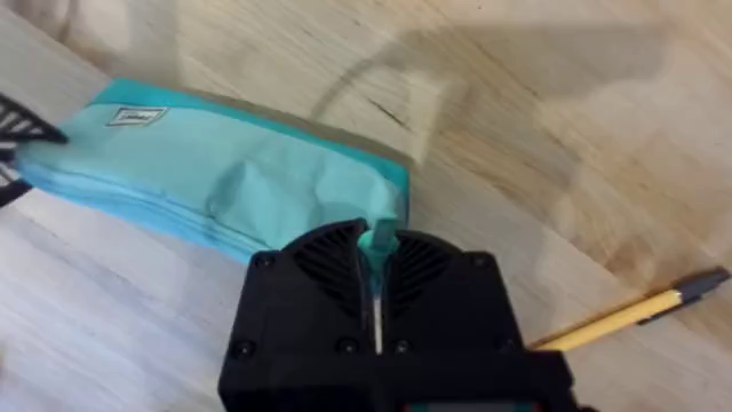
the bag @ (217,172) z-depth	224 mm
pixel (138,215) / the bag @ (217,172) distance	47 mm
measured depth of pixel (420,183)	287 mm
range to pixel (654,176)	269 mm
